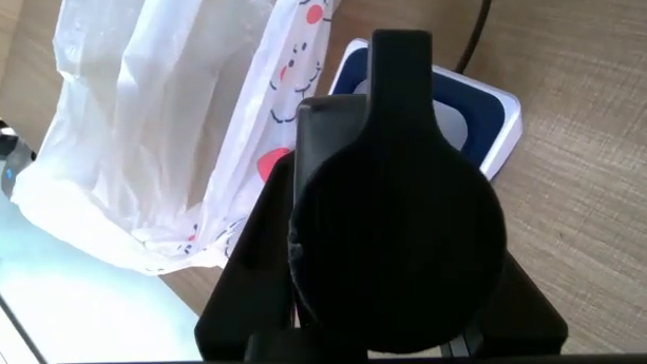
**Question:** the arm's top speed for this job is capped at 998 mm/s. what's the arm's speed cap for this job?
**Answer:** the arm's speed is capped at 998 mm/s.

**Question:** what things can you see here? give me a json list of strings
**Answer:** ["white plastic bag with a printed pattern", "white and navy object", "black cable", "black gripper parts", "brown wood-look surface"]

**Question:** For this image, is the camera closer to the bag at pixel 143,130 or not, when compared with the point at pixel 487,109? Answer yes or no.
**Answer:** no

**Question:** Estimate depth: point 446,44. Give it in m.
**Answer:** 0.220 m

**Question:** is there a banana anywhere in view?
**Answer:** no, there isn't one

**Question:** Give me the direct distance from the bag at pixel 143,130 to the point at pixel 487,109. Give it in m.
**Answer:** 0.275 m

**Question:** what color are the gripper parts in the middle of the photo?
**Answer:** they're black

